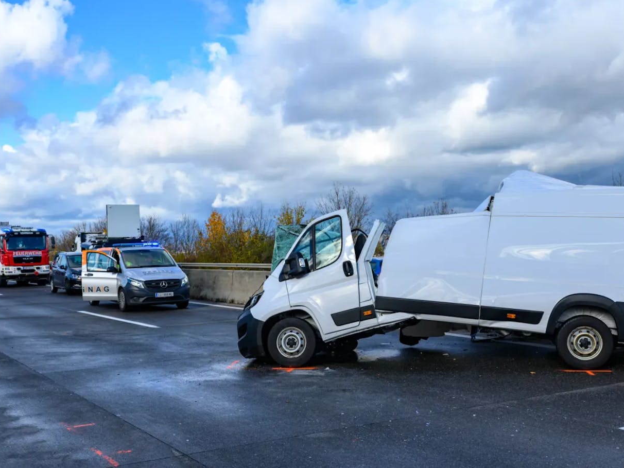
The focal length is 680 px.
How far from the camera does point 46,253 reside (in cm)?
3508

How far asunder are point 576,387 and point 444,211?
27.3m

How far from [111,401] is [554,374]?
203 inches

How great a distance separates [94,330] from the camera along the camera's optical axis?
14174mm

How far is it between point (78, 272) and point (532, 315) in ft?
70.4

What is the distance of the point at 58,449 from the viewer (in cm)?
560

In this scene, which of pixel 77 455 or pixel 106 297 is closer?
pixel 77 455

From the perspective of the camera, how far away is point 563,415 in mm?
6363

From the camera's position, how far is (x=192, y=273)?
23.3m

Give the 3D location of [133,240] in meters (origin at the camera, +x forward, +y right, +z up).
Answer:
(30.02, -7.83, -0.27)

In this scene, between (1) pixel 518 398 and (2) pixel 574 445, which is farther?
(1) pixel 518 398

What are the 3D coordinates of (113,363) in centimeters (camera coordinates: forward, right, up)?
(982, -286, -185)

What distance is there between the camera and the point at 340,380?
830 centimetres

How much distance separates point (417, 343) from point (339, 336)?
2183 millimetres

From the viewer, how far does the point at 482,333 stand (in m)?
9.52

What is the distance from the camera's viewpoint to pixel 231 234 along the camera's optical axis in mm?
43672

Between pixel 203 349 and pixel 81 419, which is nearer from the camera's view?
pixel 81 419

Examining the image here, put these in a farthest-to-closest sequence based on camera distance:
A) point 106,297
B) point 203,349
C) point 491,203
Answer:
point 106,297 → point 203,349 → point 491,203

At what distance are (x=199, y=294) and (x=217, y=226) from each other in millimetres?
28437

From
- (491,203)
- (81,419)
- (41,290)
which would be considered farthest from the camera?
(41,290)

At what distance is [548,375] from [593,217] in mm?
1973

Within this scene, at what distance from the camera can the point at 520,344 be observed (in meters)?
10.6

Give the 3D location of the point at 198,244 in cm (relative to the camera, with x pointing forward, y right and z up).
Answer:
(4591, -762, -73)
